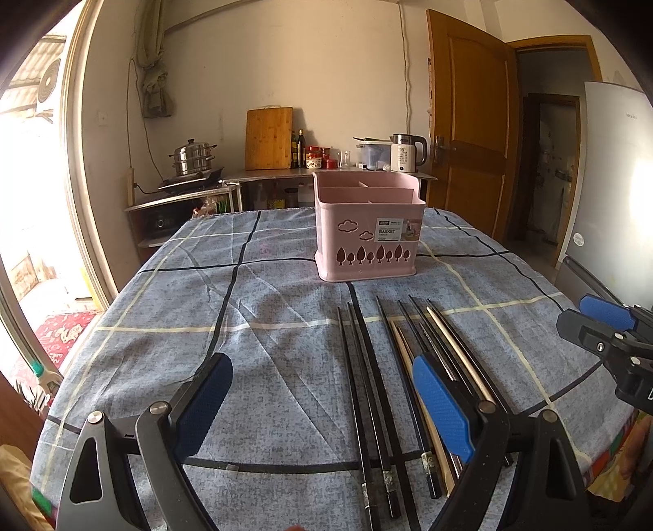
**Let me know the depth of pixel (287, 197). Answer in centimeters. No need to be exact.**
157 centimeters or so.

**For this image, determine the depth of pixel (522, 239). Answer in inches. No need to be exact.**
It's roughly 100 inches from the lens.

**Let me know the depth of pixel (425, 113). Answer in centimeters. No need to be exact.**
Approximately 142 centimeters.

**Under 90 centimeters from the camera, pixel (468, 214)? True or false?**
false

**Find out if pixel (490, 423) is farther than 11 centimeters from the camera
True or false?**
false

